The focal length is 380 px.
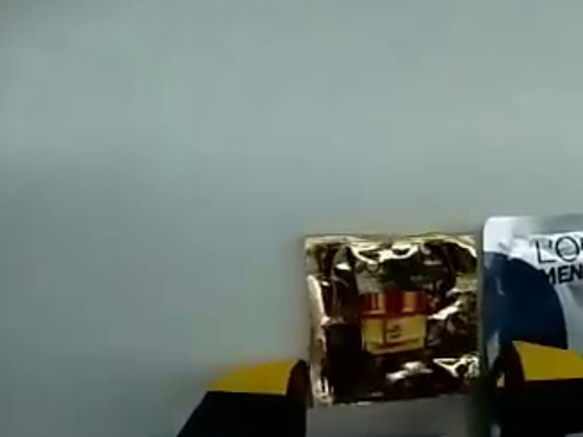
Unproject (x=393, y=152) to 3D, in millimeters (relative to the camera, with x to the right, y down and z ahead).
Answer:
(38, -25, 138)

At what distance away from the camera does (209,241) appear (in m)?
0.141

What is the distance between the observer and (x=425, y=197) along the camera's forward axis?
0.135 m

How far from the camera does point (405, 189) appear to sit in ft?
0.446

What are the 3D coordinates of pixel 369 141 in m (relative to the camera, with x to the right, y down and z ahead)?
(0.029, -0.029, 0.139)

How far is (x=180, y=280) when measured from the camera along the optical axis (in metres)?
0.140

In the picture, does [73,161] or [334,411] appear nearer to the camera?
[334,411]

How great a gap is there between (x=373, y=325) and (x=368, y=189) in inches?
1.97

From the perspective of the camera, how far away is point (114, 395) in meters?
0.139

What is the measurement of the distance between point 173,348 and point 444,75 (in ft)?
0.513

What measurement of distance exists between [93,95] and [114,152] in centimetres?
3.3

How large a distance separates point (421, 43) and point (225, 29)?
0.284 feet

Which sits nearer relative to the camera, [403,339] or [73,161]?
[403,339]

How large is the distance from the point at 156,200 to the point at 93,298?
0.169 ft

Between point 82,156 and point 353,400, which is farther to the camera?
point 82,156

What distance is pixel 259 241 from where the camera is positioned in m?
0.139

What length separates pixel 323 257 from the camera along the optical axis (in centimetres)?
13.5

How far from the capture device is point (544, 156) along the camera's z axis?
13.2 cm

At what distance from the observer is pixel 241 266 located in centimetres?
13.9

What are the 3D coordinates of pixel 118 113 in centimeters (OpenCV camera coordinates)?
(-7.9, -4.2, 15.0)

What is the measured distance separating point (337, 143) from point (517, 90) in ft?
0.278
